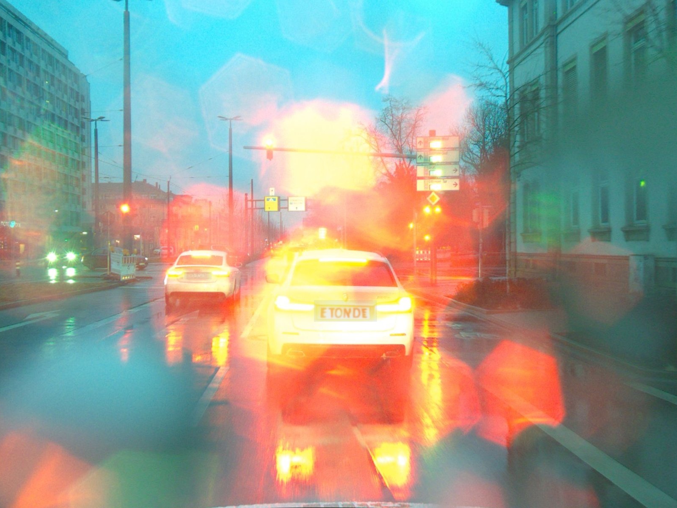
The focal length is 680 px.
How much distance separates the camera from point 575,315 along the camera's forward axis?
1460 cm

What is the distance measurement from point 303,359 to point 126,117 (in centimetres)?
2519

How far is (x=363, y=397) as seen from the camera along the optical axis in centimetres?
752

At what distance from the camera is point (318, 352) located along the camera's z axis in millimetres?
7546

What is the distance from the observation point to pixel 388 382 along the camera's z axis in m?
7.53

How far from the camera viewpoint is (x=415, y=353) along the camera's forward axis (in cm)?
765

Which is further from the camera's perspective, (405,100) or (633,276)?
(405,100)

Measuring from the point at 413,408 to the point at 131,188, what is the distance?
2498 centimetres

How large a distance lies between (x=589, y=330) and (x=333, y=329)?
5718 millimetres

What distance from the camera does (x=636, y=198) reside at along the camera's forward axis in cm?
2053

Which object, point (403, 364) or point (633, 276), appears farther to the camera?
point (633, 276)

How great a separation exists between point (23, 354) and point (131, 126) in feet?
72.5

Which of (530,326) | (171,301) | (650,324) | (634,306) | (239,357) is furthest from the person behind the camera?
(171,301)

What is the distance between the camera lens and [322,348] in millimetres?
7517

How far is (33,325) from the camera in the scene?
43.9 ft

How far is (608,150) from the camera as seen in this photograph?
21.9 meters

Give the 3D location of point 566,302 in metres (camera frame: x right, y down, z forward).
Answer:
(5.44, 1.11, 16.49)

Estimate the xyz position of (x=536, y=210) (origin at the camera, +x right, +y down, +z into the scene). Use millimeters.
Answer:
(8205, -1730, 28478)

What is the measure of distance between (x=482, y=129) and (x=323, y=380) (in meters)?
22.5

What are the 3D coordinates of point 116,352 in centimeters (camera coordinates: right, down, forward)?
(-328, 138, 998)

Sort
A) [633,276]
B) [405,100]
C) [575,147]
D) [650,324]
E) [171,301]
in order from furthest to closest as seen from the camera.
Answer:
[405,100]
[575,147]
[633,276]
[171,301]
[650,324]

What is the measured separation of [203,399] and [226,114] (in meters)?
75.2

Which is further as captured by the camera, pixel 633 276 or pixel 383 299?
pixel 633 276
